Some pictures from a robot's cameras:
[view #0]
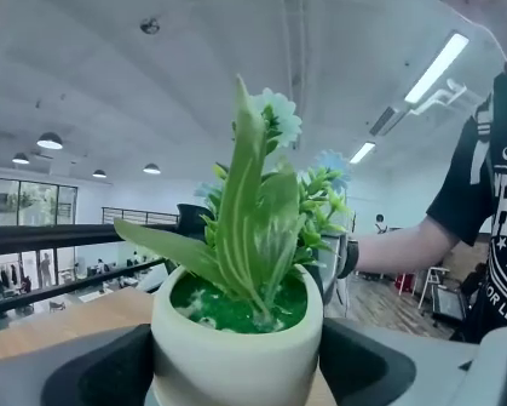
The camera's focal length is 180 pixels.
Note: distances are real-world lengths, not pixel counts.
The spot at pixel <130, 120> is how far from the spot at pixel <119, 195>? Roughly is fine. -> About 3.1 metres.
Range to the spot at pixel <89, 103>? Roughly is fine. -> About 3.0 metres.
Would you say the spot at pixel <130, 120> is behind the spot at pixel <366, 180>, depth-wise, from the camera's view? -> No.
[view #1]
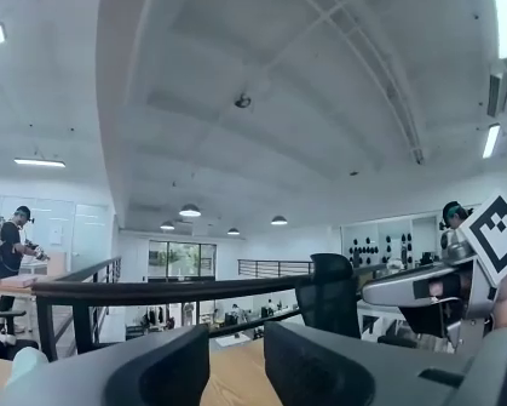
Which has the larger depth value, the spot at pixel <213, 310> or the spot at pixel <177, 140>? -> The spot at pixel <213, 310>.
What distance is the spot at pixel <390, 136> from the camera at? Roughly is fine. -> About 3.5 metres.
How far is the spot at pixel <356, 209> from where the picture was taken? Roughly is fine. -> About 5.5 metres.
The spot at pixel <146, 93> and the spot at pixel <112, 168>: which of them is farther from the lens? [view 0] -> The spot at pixel <112, 168>.
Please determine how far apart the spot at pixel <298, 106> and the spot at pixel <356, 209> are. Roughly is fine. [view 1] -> About 3.9 metres.
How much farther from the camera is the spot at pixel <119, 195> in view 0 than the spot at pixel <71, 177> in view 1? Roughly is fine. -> 2.4 metres.
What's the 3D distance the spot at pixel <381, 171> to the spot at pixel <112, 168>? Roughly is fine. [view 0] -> About 9.1 metres.
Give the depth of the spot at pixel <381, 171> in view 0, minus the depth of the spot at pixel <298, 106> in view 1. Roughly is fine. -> 2.1 metres.
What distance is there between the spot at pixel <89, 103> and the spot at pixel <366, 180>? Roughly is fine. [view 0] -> About 7.5 metres.
